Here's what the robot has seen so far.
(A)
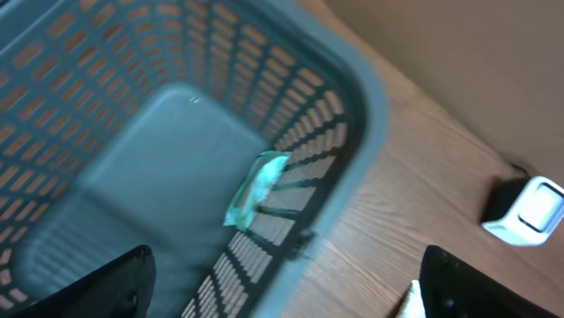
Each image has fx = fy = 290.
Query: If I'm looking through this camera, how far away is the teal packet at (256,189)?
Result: The distance between the lens and the teal packet at (256,189) is 40.4 centimeters.
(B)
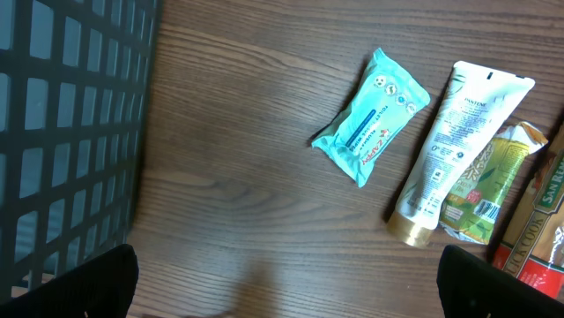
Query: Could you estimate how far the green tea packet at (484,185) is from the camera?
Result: Along the camera's viewing axis, the green tea packet at (484,185) is 30.5 centimeters out.
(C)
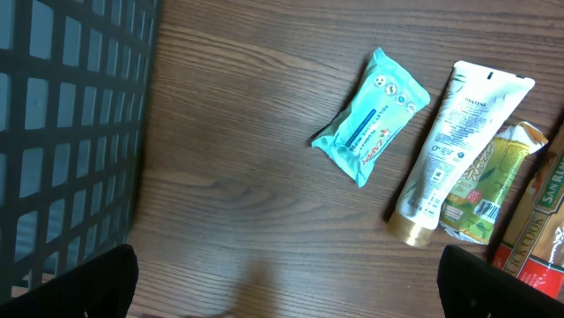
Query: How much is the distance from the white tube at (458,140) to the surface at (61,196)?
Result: The distance from the white tube at (458,140) to the surface at (61,196) is 35.1 centimeters.
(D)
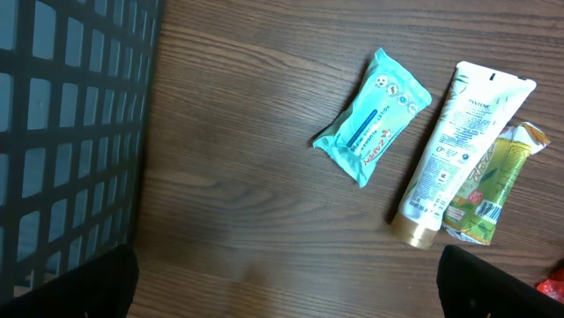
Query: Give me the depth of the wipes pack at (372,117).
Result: The estimated depth of the wipes pack at (372,117) from the camera is 30.5 centimeters.
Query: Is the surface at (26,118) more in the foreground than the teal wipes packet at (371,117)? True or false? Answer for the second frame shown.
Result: True
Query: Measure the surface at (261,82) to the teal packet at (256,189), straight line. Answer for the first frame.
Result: The distance of the surface at (261,82) from the teal packet at (256,189) is about 14.6 centimeters.
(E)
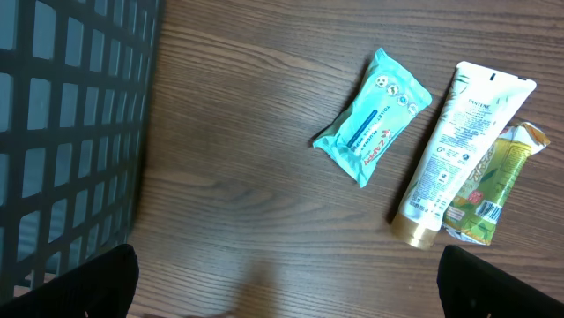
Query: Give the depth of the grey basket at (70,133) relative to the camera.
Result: From where the picture was taken, the grey basket at (70,133) is about 17.9 centimeters away.
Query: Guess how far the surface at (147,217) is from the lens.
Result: The distance from the camera to the surface at (147,217) comes out to 35.6 centimeters.
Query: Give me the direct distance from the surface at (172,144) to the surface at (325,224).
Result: The 3D distance between the surface at (172,144) and the surface at (325,224) comes to 21.0 centimeters.
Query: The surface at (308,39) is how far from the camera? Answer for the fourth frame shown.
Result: The camera sees the surface at (308,39) at a depth of 32.4 centimeters.
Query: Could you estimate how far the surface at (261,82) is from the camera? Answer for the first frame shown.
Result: From where the picture was taken, the surface at (261,82) is about 35.0 centimeters away.
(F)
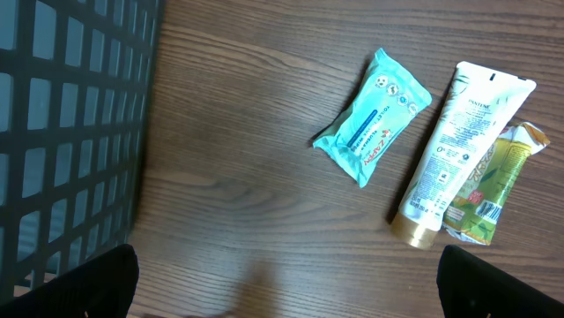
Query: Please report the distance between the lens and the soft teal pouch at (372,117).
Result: The distance from the camera to the soft teal pouch at (372,117) comes out to 30.5 centimeters.
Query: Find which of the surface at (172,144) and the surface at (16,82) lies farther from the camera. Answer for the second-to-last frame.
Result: Depth comparison of the surface at (172,144) and the surface at (16,82): the farther is the surface at (172,144).
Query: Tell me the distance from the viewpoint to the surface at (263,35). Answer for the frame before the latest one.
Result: In camera coordinates, the surface at (263,35) has a depth of 32.3 centimeters.
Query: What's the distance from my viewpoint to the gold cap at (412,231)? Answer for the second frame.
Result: The estimated depth of the gold cap at (412,231) from the camera is 31.1 centimeters.
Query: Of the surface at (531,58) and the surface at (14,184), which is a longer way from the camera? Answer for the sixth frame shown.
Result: Of the surface at (531,58) and the surface at (14,184), the one sitting further away is the surface at (531,58).
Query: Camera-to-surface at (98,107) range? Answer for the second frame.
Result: The distance between the lens and the surface at (98,107) is 20.5 centimeters.
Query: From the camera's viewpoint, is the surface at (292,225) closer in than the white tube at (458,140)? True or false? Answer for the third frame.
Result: False
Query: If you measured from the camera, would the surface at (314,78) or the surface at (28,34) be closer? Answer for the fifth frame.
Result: Comparing how far the surface at (314,78) and the surface at (28,34) are from the camera, the nearer is the surface at (28,34).
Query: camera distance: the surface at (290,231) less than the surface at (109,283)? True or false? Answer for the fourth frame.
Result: False
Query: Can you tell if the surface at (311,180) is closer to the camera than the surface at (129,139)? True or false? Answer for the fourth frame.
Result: False
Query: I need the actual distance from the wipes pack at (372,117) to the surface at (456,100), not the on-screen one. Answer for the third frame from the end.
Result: Measured in 3D, the distance from the wipes pack at (372,117) to the surface at (456,100) is 10.1 centimeters.
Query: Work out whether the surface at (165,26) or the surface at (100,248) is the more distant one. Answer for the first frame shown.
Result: Depth comparison of the surface at (165,26) and the surface at (100,248): the farther is the surface at (100,248).
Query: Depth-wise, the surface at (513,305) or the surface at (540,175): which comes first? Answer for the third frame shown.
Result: Comparing how far the surface at (513,305) and the surface at (540,175) are from the camera, the nearer is the surface at (513,305).
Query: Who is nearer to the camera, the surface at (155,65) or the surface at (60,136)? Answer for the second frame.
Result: Between the surface at (155,65) and the surface at (60,136), the lens is nearest to the surface at (60,136).
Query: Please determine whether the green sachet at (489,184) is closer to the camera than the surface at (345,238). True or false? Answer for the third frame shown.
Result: True
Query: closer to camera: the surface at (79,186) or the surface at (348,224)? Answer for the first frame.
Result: Between the surface at (79,186) and the surface at (348,224), the one that comes first in depth is the surface at (79,186).
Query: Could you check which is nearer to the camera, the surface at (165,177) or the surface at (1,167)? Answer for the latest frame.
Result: Of the surface at (165,177) and the surface at (1,167), nearest the camera position is the surface at (1,167).
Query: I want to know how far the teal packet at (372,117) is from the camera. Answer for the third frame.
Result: Looking through the camera, the teal packet at (372,117) is about 30.4 centimeters away.
